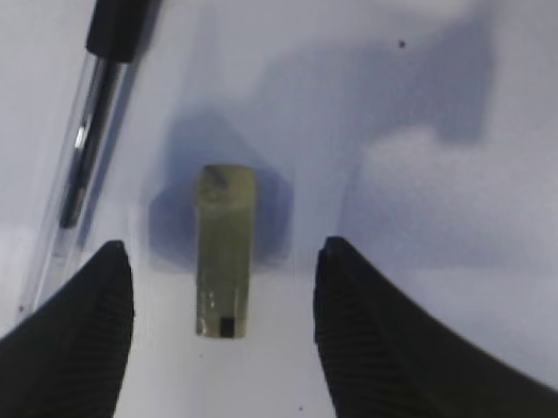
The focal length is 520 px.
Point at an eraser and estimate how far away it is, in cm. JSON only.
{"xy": [224, 248], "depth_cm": 10.8}
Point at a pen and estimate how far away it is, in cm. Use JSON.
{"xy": [101, 101], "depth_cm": 11.7}
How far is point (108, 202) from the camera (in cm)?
12.8
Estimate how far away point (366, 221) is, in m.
0.13
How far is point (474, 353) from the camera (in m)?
0.07
